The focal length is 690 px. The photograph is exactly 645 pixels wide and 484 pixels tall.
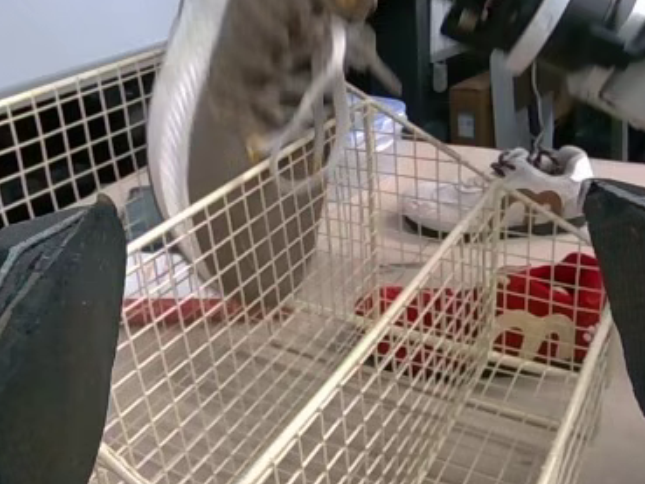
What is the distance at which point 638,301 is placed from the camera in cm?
9.0

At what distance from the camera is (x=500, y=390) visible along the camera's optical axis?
43.9 centimetres

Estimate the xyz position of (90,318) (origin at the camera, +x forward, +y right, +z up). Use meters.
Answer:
(0.084, -0.028, -0.009)

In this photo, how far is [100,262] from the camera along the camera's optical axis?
3.47 inches

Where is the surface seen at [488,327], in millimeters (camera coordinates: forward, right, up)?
(442, 102, -52)

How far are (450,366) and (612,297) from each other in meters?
0.36

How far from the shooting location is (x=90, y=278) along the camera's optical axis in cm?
8.4

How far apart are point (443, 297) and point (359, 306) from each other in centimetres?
8.5

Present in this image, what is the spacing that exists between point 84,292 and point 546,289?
38.9 cm

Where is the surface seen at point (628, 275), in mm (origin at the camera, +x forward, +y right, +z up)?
(92, 39, -4)

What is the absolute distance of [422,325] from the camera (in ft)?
1.48

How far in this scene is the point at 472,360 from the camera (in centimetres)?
44.6

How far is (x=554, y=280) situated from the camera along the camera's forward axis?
44.7cm

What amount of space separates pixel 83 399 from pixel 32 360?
1.7cm

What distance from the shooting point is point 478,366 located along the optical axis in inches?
17.64

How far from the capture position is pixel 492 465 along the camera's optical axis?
388 millimetres

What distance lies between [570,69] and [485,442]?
0.21 meters
